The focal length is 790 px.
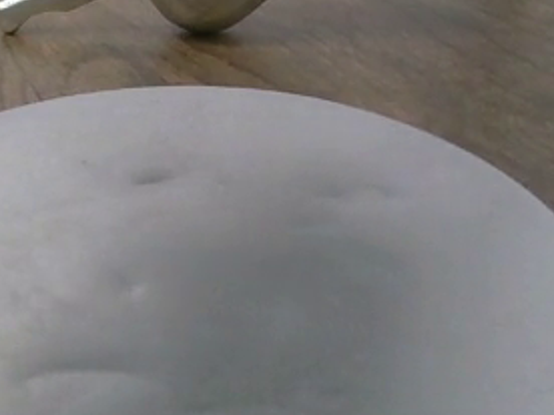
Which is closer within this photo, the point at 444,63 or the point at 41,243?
the point at 41,243

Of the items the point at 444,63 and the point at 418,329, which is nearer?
the point at 418,329

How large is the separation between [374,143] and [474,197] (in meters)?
0.015

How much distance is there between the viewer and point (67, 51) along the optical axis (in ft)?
1.116

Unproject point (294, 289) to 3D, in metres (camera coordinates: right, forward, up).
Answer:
(0.001, 0.075, -0.008)

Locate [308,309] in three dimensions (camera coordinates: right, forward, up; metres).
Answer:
(0.003, 0.073, -0.010)

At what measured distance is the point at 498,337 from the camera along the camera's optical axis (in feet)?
0.234

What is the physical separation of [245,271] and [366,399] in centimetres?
1.9

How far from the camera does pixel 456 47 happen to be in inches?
14.37

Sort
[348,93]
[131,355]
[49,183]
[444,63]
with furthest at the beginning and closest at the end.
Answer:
1. [444,63]
2. [348,93]
3. [49,183]
4. [131,355]

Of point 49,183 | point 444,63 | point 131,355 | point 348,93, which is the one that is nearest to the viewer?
point 131,355

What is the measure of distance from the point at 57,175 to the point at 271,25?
306 mm

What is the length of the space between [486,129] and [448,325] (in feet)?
0.735

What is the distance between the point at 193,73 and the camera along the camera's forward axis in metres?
0.321

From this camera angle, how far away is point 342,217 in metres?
0.085

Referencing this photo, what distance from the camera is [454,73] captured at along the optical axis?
33.6 centimetres

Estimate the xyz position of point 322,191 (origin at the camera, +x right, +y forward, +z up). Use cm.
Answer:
(0.5, 9.0, 0.2)

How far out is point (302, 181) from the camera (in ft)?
0.299

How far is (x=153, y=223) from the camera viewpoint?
3.25 inches

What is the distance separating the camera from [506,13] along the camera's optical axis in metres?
0.416

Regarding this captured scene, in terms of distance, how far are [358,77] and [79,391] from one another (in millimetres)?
276

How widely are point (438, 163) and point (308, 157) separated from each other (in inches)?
0.59

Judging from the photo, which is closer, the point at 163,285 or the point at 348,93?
the point at 163,285
